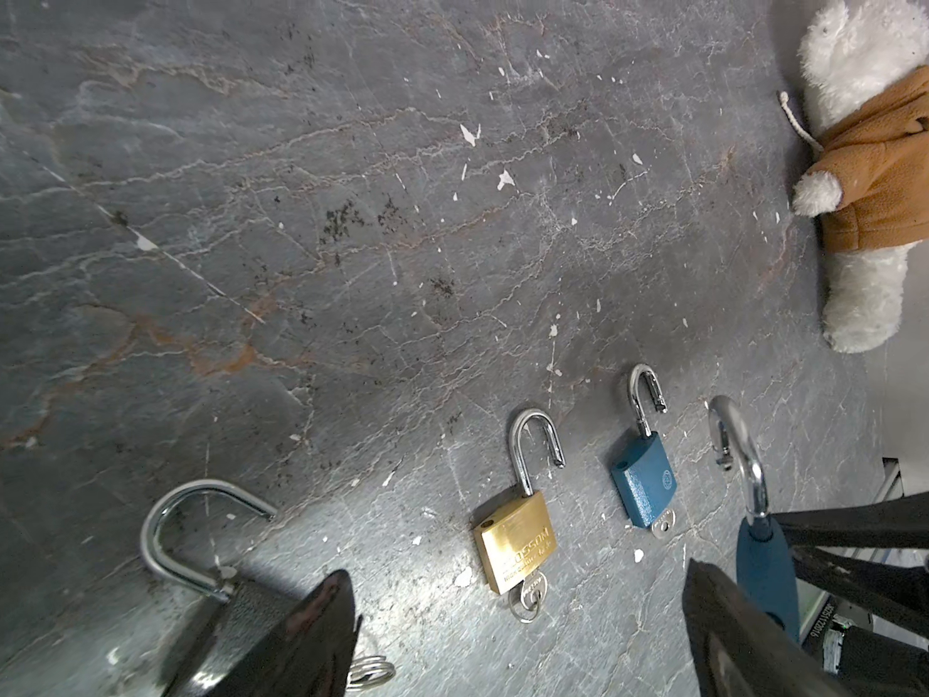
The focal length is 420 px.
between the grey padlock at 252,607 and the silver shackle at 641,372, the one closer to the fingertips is the grey padlock.
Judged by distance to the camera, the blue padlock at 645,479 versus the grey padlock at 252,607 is farther.
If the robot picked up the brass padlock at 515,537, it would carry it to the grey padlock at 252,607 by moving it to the left in the frame.
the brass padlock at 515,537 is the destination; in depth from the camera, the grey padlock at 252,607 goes farther
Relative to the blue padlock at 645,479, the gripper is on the left.
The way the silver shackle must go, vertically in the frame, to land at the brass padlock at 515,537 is down.
